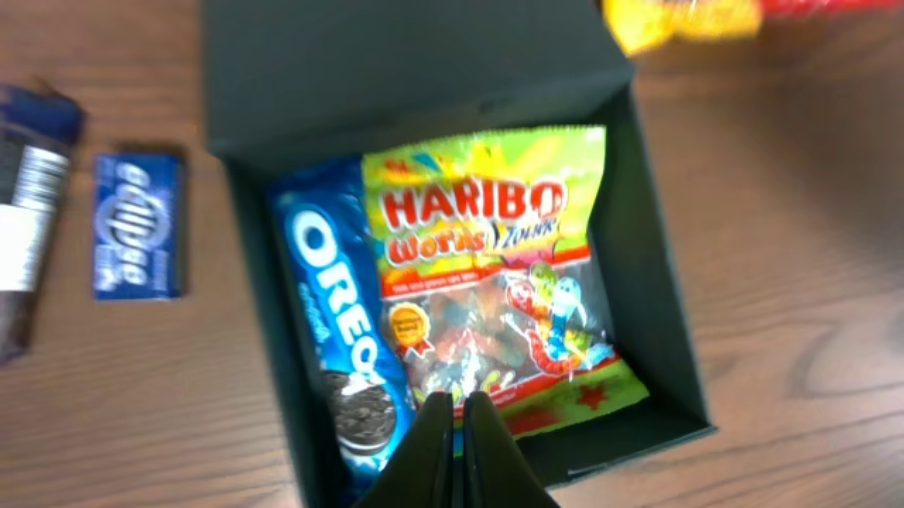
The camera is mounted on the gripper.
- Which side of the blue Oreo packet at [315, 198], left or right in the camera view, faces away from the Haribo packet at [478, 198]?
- left
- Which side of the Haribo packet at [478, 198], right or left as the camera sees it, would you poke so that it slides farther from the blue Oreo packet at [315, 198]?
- left
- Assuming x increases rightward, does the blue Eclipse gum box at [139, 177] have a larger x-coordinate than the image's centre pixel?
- no
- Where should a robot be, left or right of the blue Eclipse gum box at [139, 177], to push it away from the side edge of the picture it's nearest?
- left
